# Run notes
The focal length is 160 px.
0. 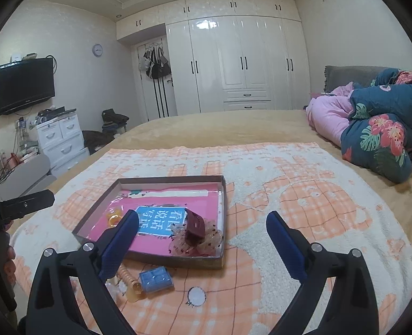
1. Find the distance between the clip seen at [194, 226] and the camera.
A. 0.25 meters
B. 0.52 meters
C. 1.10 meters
A. 0.25 meters
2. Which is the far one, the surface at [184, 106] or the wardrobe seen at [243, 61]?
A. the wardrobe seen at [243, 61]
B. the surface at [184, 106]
B. the surface at [184, 106]
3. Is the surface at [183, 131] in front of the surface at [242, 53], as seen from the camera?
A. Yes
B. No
A. Yes
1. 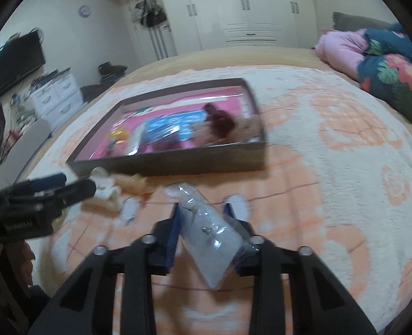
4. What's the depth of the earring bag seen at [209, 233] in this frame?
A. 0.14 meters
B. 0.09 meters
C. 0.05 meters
B. 0.09 meters
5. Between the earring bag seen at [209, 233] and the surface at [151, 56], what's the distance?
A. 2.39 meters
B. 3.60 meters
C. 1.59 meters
B. 3.60 meters
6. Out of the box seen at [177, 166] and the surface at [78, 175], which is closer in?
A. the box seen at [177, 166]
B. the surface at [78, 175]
A. the box seen at [177, 166]
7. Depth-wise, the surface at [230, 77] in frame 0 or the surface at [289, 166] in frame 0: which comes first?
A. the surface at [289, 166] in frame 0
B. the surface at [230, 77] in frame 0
A. the surface at [289, 166] in frame 0
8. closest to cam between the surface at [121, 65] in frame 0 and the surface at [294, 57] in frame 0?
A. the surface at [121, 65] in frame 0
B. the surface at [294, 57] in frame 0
B. the surface at [294, 57] in frame 0
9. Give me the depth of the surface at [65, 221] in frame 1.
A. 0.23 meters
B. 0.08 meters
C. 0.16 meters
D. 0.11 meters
C. 0.16 meters
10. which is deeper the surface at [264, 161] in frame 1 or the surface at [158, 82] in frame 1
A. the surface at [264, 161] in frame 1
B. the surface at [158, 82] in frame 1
B. the surface at [158, 82] in frame 1
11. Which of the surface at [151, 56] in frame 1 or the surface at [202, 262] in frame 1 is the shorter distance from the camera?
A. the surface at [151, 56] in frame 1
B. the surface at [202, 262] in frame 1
B. the surface at [202, 262] in frame 1
